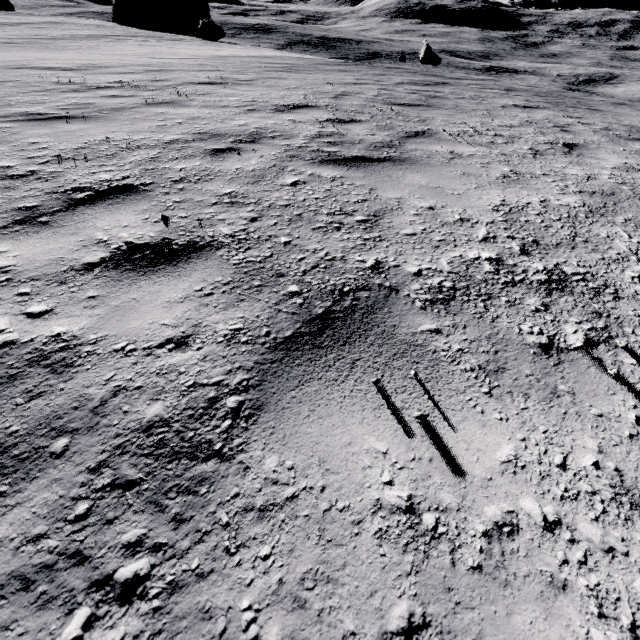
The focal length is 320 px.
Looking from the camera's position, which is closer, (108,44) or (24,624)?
(24,624)

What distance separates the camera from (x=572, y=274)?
6.34 ft

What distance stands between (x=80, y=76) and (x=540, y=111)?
10.3m

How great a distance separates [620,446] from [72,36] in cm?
3321

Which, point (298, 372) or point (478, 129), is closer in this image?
point (298, 372)

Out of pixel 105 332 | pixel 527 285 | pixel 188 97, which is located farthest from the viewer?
pixel 188 97

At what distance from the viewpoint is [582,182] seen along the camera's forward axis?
3.25 metres

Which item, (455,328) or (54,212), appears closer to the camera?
(455,328)

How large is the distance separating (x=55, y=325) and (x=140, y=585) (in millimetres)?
1162

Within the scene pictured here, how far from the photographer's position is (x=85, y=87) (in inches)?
243

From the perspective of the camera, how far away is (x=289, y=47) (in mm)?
73000

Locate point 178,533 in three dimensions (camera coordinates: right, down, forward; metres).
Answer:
(-0.39, 0.59, 0.88)

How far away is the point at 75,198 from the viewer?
93.7 inches

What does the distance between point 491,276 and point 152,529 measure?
1.96 metres

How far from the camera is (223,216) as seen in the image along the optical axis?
226 cm

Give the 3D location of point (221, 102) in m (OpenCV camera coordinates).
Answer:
(-1.68, -3.72, 5.47)

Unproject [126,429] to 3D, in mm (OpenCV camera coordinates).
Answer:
(-663, 375, 1097)

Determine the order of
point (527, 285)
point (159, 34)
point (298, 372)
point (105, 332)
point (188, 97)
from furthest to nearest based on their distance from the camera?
point (159, 34) → point (188, 97) → point (527, 285) → point (105, 332) → point (298, 372)

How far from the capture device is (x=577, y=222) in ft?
8.11

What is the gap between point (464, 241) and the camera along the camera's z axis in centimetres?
217

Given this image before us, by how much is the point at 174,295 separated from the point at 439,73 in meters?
17.2

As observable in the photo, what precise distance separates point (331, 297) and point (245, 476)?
95 cm

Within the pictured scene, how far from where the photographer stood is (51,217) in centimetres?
215
